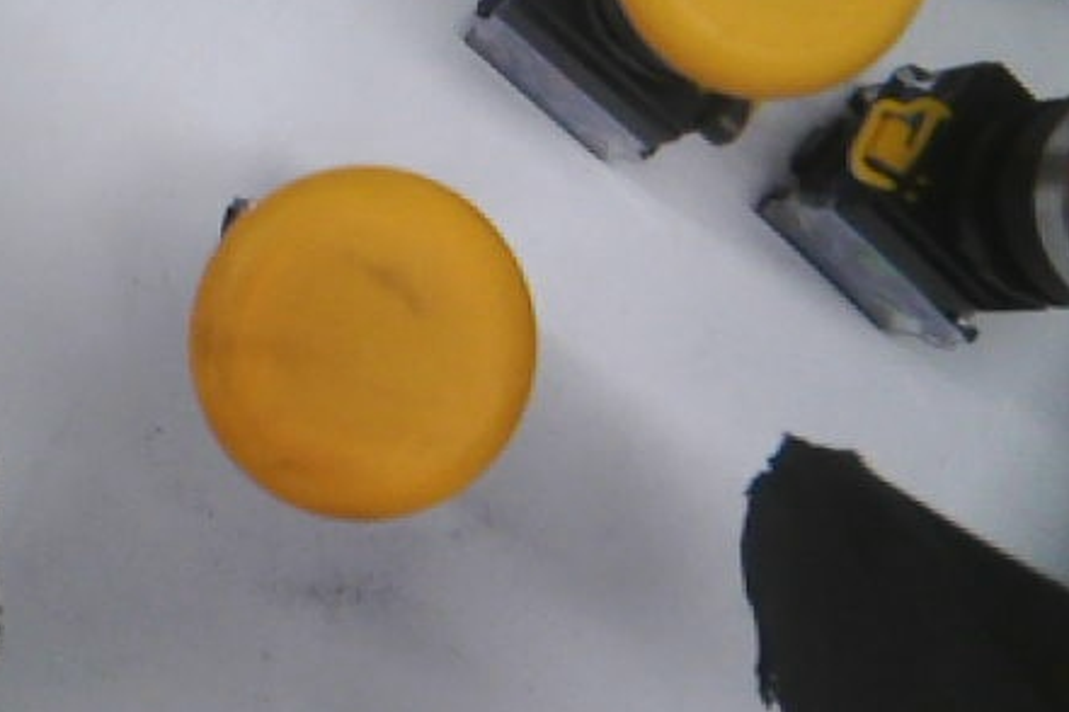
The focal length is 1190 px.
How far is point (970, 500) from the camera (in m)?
0.214
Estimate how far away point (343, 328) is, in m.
0.128
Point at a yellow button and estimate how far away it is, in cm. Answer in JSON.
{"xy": [362, 342], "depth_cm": 12.8}
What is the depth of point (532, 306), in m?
0.133
